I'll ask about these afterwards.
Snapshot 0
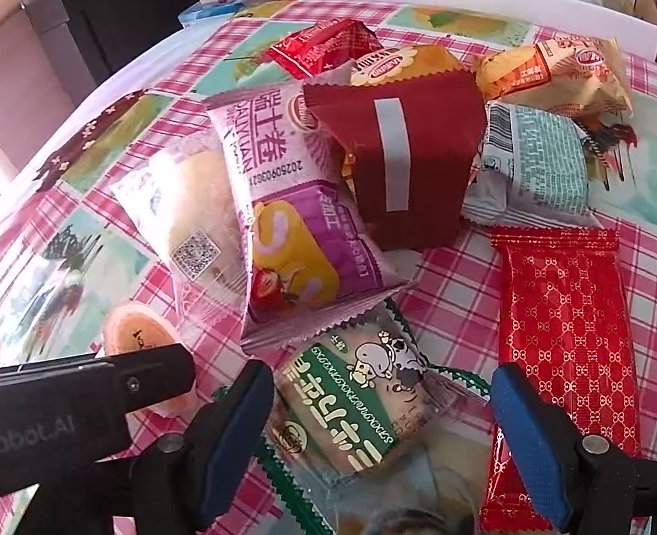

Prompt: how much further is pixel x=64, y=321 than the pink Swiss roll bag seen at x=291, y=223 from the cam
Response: 7.3 centimetres behind.

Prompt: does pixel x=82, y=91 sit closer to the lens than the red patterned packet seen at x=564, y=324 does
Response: Nope.

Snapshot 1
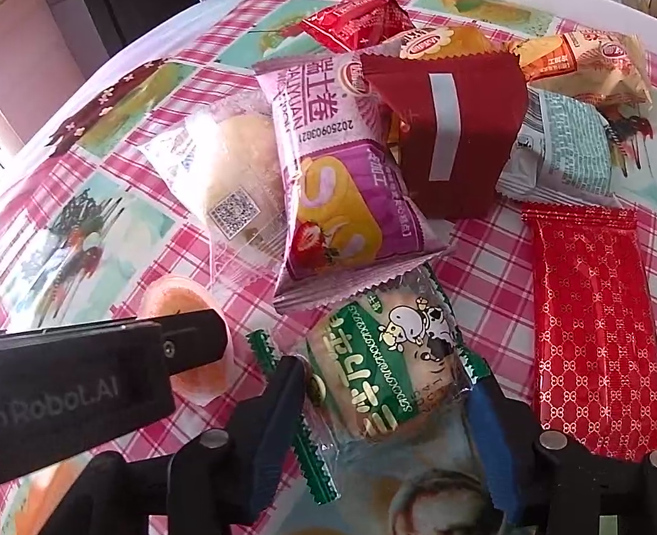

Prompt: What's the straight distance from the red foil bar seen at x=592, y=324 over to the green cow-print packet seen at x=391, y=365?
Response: Looks like 8.0 centimetres.

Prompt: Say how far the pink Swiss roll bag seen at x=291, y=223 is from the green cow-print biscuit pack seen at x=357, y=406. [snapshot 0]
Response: That's roughly 6.1 centimetres.

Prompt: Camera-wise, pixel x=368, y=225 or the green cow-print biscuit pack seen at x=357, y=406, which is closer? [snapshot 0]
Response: The green cow-print biscuit pack seen at x=357, y=406.

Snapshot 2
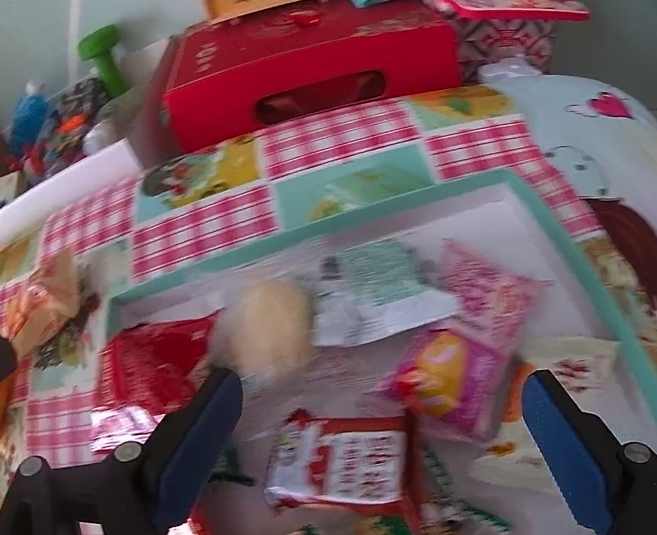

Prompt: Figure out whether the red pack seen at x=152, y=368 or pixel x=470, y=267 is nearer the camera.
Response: The red pack seen at x=152, y=368 is the nearer one.

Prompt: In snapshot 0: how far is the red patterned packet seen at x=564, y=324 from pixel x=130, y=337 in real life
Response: Roughly 16.3 centimetres in a straight line.

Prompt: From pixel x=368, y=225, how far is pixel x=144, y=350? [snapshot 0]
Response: About 9.6 centimetres apart.

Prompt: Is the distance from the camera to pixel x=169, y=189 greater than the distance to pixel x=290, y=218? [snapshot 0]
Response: Yep.

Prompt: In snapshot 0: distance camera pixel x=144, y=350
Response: It's roughly 12.2 centimetres from the lens.

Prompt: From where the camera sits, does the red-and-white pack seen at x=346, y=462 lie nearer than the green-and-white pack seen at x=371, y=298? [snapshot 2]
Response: Yep.

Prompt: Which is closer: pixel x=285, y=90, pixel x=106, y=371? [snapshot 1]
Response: Pixel x=106, y=371 is nearer the lens.

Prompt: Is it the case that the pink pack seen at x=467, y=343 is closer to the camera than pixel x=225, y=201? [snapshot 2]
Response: Yep.

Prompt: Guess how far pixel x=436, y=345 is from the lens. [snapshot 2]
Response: Depth: 17.5 centimetres.

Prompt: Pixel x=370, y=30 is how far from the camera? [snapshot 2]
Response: Close to 37.6 centimetres.

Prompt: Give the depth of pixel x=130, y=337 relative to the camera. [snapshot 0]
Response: Pixel x=130, y=337 sits about 13.2 centimetres away.

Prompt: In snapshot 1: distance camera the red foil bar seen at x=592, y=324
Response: The camera is 12.1 centimetres from the red foil bar seen at x=592, y=324.

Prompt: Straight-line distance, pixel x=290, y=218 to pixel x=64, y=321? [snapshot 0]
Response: Just about 17.5 centimetres.

